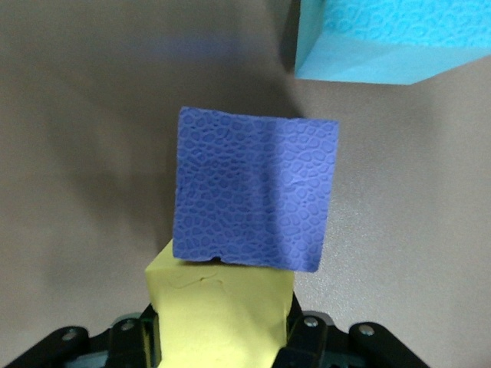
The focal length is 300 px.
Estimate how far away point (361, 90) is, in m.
0.17
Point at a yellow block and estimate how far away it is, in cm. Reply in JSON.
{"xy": [222, 312], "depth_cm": 12.2}
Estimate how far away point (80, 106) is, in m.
0.17
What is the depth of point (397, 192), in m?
0.17
